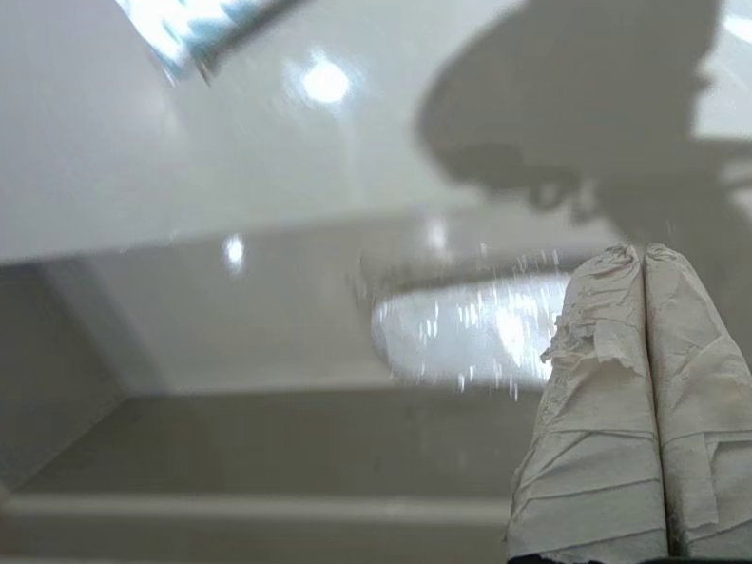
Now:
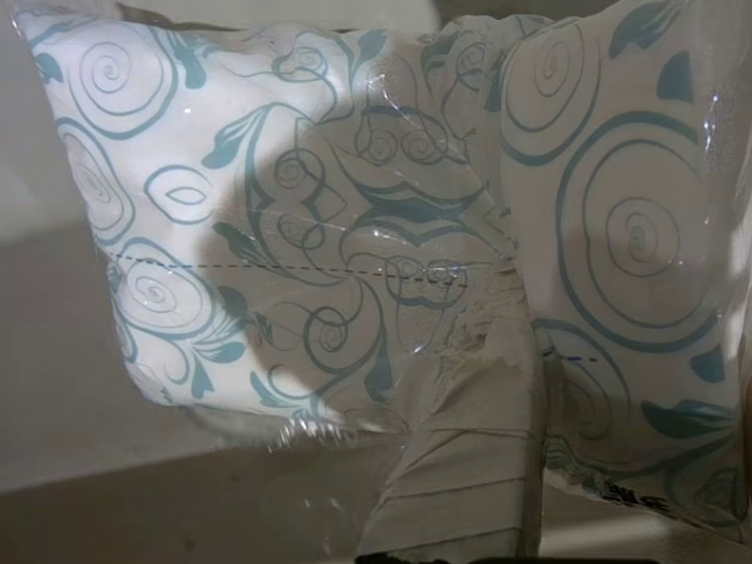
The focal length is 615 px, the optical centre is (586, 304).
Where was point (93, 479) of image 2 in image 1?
[285, 397]
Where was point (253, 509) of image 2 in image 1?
[432, 446]
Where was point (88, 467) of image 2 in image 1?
[282, 386]
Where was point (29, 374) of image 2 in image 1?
[251, 302]
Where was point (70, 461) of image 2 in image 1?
[269, 379]
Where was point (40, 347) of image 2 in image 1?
[263, 281]
